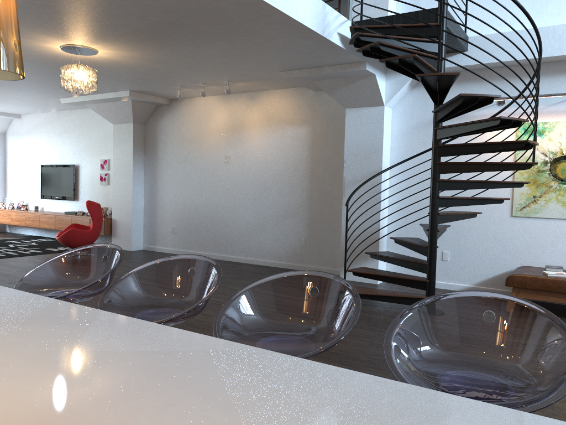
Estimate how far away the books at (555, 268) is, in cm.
589.5
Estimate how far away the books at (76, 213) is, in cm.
1101.1
